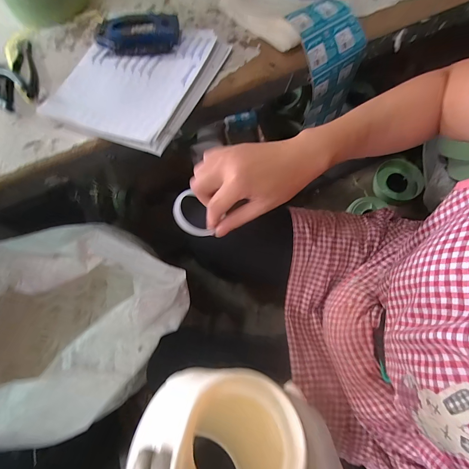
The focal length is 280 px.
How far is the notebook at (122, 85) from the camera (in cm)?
43.7
